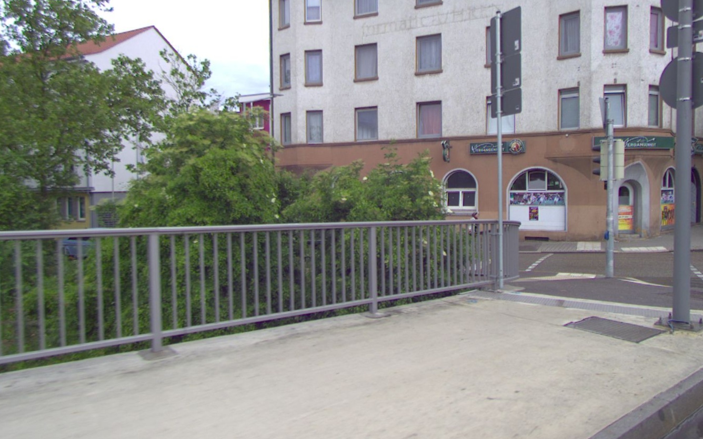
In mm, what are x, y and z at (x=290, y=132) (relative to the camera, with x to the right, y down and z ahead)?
(-3402, -4666, 28781)

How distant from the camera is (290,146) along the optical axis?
93.1 ft

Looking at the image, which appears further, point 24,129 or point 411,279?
point 24,129

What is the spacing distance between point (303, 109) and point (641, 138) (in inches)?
632

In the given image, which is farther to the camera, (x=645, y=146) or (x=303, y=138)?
(x=303, y=138)

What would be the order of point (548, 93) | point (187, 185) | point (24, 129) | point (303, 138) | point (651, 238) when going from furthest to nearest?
point (303, 138), point (548, 93), point (651, 238), point (24, 129), point (187, 185)

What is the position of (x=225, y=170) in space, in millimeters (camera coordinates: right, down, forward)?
(-2721, -1016, 11253)

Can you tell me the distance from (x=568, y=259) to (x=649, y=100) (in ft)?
32.6

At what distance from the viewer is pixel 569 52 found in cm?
2307

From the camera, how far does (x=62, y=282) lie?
37.4 feet

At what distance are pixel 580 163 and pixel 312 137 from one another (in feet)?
43.3

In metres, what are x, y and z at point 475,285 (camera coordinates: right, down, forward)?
(2.47, 1.28, 10.49)

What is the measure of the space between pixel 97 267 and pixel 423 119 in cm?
1796

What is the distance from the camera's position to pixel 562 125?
22345mm

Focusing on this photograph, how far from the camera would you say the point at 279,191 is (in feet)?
43.3

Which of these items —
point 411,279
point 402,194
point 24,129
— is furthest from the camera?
point 24,129

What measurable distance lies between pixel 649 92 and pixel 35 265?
2402 centimetres

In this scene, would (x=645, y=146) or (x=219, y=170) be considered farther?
(x=645, y=146)

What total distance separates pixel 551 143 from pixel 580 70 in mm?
3463

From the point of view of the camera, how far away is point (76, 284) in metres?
11.3

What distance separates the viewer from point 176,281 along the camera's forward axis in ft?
34.9

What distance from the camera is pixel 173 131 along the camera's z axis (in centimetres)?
1205

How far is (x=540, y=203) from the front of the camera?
23.3 meters
